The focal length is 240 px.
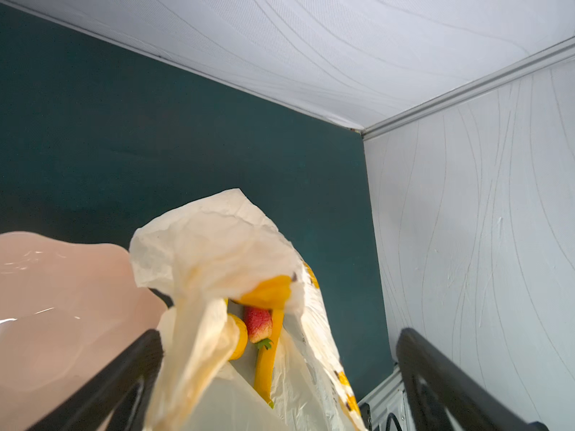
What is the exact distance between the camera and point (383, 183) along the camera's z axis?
0.812m

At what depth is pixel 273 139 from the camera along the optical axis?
55.6 cm

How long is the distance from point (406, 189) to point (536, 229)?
0.979 feet

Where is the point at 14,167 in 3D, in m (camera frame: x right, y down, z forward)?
(-0.331, -0.055, 0.279)

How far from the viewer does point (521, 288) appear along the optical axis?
571 mm

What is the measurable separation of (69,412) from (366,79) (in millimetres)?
642

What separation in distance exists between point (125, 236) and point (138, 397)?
0.323m

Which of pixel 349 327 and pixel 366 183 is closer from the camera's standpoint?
pixel 349 327

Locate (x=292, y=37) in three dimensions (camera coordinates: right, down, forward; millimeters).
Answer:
(8, -286, 409)

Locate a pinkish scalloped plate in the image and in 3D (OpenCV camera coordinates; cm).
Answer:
[31,297], at (-29.4, 8.9, 26.8)

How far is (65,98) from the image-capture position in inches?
12.51

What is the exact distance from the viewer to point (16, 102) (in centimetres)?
28.6

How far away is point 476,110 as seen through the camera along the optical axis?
2.067 feet

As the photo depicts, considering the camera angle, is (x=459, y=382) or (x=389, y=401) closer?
(x=459, y=382)

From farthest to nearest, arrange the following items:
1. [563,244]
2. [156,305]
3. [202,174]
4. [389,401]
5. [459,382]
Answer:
[389,401]
[563,244]
[202,174]
[156,305]
[459,382]

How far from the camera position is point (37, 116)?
0.298 m

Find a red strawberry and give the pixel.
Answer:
(257, 323)

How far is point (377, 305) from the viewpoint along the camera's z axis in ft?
2.488

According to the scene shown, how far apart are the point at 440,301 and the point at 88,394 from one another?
817mm
